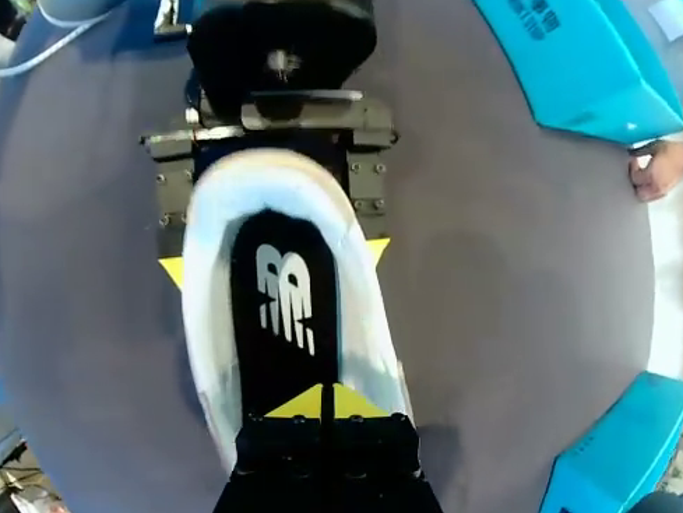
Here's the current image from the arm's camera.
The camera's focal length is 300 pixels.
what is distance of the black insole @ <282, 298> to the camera I'd say 15.1 centimeters.
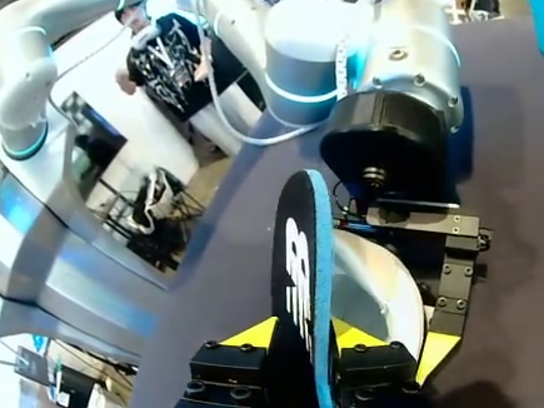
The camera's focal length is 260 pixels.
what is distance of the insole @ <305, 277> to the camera I'd say 9.1 centimeters.
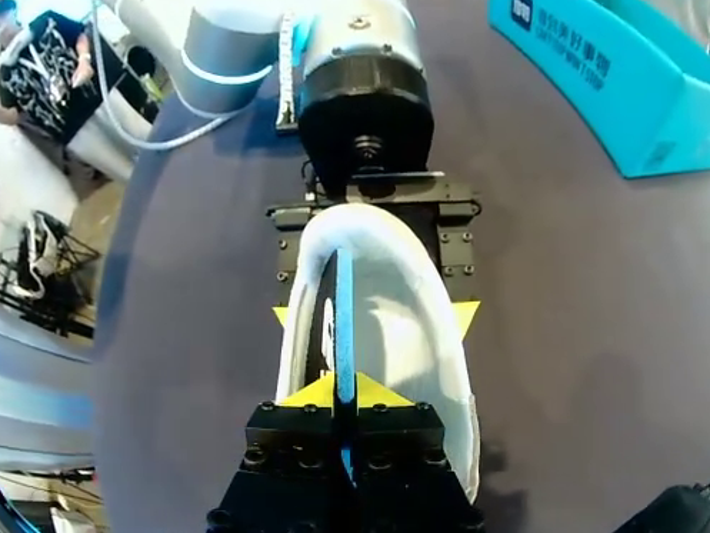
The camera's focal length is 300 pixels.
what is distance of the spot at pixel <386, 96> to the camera I'd say 11.3 centimeters.
